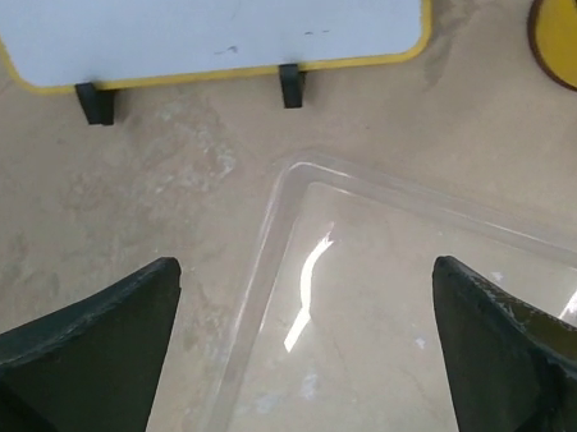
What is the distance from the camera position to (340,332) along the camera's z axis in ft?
1.192

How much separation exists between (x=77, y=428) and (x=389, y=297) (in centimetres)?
28.3

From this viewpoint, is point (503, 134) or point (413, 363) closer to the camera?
point (503, 134)

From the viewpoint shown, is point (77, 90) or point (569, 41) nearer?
point (569, 41)

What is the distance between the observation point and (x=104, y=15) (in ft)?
1.090

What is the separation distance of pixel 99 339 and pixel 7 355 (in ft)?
0.067

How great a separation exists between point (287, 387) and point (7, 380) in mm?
321

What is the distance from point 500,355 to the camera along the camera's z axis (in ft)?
0.297

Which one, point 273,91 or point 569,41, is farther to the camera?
point 273,91

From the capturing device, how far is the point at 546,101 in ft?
1.050

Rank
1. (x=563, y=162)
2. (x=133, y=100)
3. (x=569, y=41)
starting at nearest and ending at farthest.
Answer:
(x=569, y=41) → (x=563, y=162) → (x=133, y=100)

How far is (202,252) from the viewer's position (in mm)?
384

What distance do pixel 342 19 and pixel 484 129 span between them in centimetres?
12.3

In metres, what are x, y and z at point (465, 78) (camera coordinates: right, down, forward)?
(0.123, -0.096, 0.332)

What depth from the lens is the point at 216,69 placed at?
0.343 meters

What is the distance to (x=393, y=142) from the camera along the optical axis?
34.6cm

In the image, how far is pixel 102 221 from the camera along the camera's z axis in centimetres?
40.1

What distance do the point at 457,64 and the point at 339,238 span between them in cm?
14.8

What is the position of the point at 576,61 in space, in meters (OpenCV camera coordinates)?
(0.166, -0.089, 0.268)

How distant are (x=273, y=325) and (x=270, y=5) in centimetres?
22.3

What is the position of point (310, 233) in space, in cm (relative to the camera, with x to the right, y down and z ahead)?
(1.6, 1.2, 36.3)

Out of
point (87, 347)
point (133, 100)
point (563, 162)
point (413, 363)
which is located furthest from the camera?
point (133, 100)

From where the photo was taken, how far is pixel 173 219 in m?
0.388
